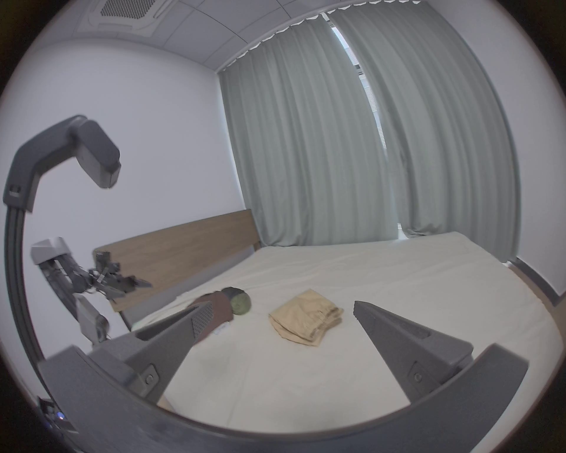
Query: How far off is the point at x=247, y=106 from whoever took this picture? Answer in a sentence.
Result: The point at x=247, y=106 sits about 141 centimeters away.
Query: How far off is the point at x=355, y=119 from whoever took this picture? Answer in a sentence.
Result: The point at x=355, y=119 sits about 103 centimeters away.
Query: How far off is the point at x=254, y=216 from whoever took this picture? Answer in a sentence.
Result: The point at x=254, y=216 sits about 174 centimeters away.
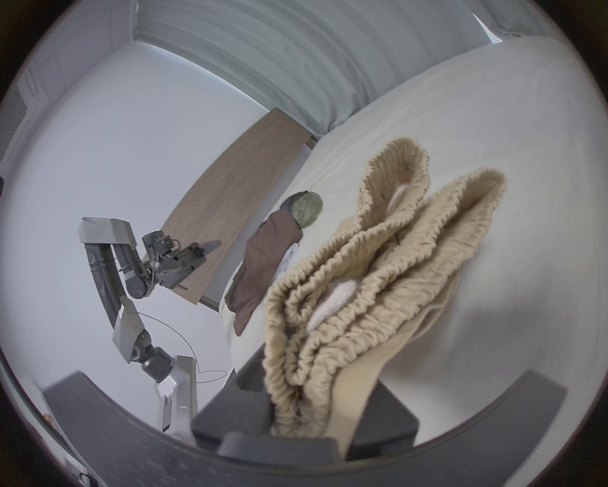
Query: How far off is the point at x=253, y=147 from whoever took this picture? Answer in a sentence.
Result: The point at x=253, y=147 sits about 101 centimeters away.
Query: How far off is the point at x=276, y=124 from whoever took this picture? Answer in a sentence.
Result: The point at x=276, y=124 sits about 110 centimeters away.
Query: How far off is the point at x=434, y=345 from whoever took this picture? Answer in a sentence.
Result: The point at x=434, y=345 sits about 11 centimeters away.
